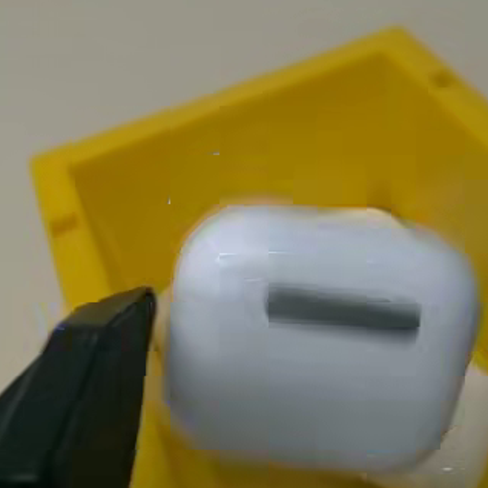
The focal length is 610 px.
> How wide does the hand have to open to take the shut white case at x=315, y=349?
Around 4.6 cm.
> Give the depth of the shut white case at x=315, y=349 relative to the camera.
Around 9.0 cm.
